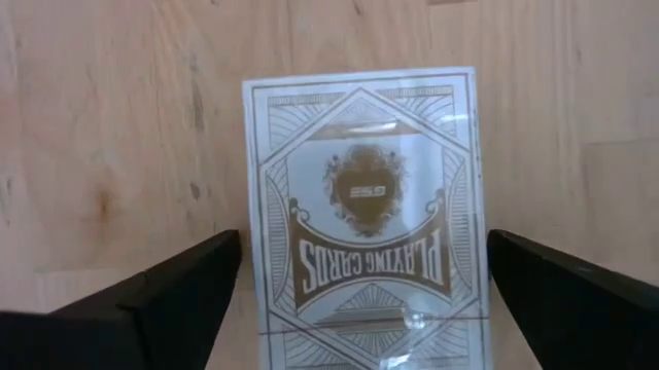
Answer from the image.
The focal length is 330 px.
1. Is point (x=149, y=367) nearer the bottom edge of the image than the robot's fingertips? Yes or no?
Yes
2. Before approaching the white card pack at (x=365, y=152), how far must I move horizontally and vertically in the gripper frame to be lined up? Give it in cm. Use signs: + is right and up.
(0.1, 2.6)
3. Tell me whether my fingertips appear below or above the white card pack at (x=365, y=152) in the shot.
Below
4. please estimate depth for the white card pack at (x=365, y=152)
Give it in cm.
11.6
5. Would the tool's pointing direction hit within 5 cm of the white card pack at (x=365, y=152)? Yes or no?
Yes
